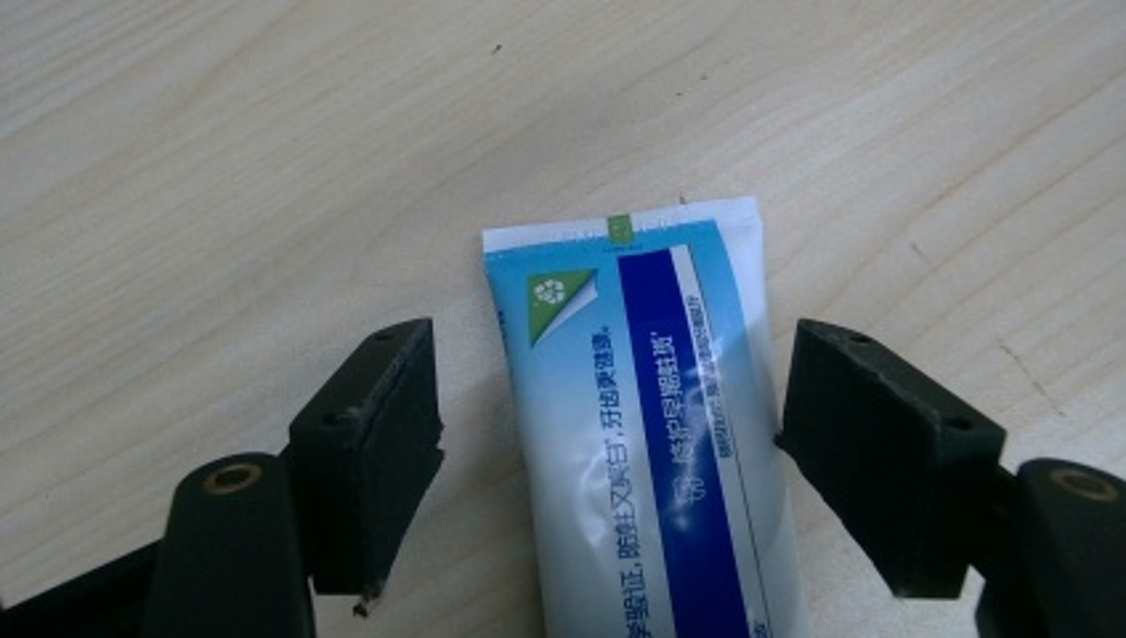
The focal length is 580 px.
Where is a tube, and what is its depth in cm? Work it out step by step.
Position in the image: (638, 439)
Edge pixels: (524, 442), (775, 416)
Span in pixels = sqrt((775 - 524)**2 + (442 - 416)**2) = 252 px
True span ~ 4.2 cm
Distance = focal length * true span / span in pixels = 580 * 4.2 / 252 = 9.7 cm
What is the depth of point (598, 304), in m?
0.106
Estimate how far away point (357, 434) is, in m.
0.067
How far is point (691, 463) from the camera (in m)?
0.096
